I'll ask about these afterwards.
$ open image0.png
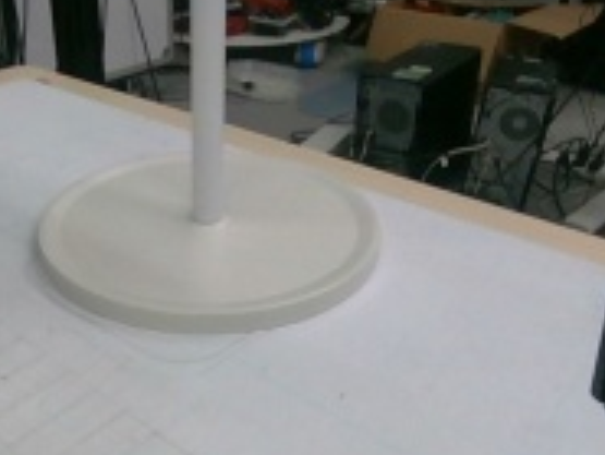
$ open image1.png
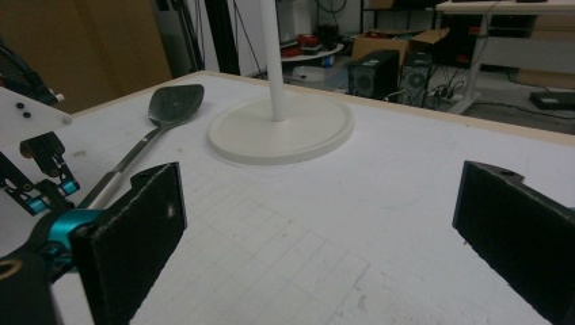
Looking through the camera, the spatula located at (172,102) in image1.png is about 49.6 centimeters away.
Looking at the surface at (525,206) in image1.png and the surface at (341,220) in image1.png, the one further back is the surface at (341,220) in image1.png.
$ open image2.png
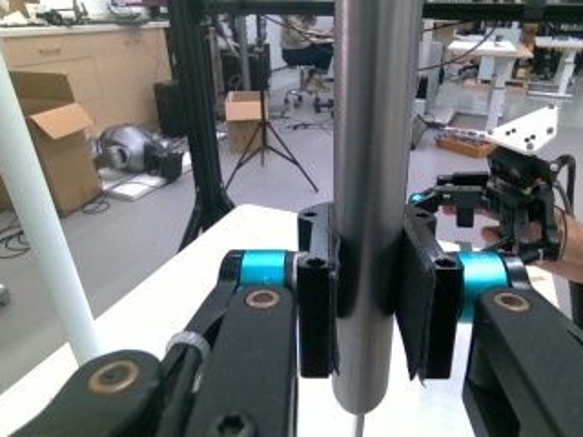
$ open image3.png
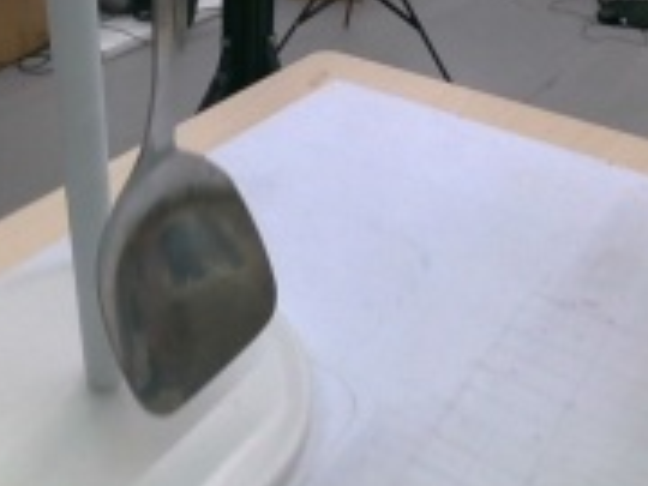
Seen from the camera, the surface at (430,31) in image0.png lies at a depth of 265.0 centimeters.
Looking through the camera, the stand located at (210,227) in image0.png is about 42.5 centimeters away.
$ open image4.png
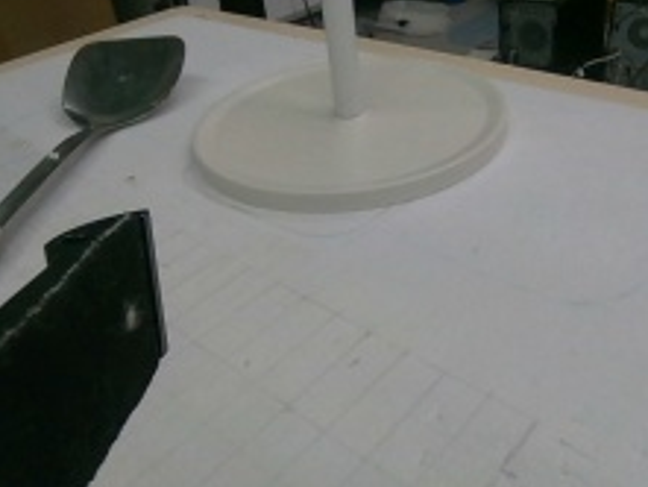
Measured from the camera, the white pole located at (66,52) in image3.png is 28.3 centimeters away.
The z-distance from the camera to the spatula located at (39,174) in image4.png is 40.0 centimeters.
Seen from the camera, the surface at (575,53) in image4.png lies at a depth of 167.1 centimeters.
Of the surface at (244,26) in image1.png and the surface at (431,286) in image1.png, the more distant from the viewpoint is the surface at (244,26) in image1.png.
